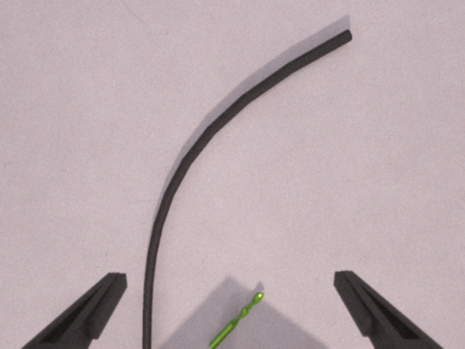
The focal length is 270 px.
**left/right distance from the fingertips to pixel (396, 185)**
right: 4.1 inches

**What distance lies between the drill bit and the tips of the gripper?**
roughly 5.0 inches

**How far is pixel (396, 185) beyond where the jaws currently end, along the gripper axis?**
roughly 3.4 inches

